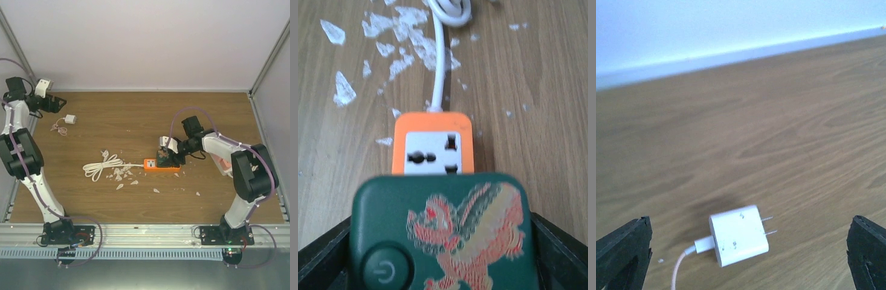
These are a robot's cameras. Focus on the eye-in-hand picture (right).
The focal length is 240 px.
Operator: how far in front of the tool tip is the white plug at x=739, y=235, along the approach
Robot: 8 centimeters
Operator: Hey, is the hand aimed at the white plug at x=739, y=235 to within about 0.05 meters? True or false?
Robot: false
